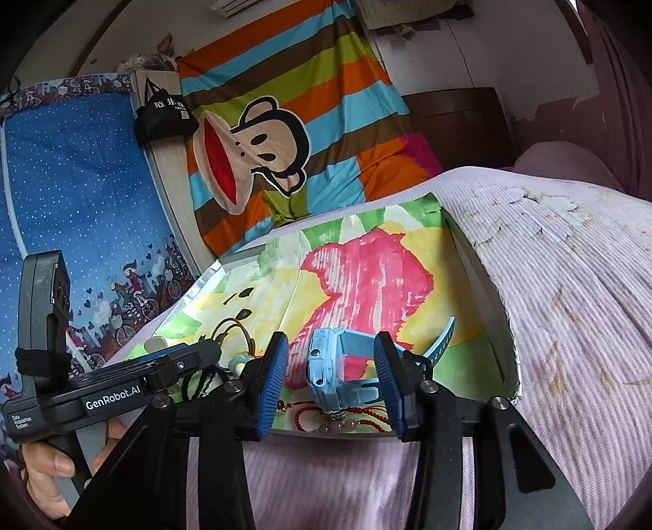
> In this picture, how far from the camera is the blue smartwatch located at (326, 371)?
About 132 millimetres.
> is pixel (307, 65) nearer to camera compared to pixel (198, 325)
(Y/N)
N
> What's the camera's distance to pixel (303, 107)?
It's roughly 1213 millimetres from the lens.
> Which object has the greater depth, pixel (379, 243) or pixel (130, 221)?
Pixel (130, 221) is deeper.
